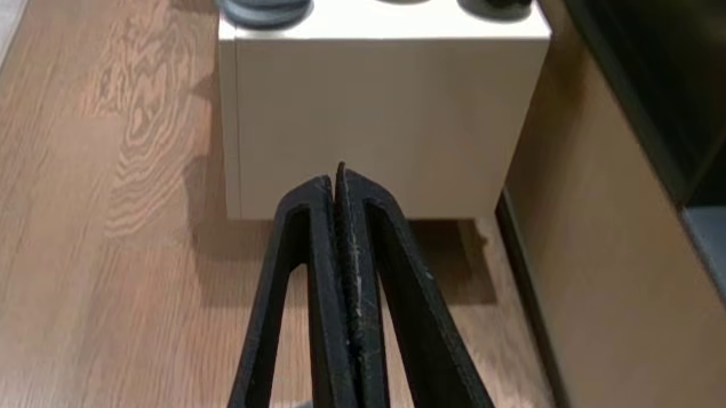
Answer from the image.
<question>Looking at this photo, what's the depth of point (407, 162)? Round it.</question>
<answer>100cm</answer>
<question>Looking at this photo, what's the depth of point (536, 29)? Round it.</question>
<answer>90cm</answer>
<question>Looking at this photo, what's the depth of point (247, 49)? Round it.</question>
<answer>84cm</answer>
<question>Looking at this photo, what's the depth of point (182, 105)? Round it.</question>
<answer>138cm</answer>
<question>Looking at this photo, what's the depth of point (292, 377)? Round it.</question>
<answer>100cm</answer>
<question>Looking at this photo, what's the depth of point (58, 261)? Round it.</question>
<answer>108cm</answer>
